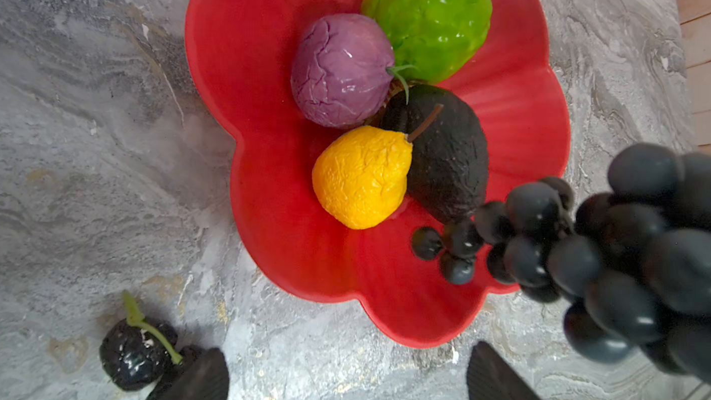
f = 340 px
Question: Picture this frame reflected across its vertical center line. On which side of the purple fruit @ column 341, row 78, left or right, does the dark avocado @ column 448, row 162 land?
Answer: Left.

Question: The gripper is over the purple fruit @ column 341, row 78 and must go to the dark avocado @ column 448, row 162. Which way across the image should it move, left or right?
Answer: Right.

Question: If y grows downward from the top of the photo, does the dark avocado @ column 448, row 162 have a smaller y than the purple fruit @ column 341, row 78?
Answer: No.

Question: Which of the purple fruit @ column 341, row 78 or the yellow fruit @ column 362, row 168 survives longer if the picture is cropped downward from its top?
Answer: The yellow fruit.

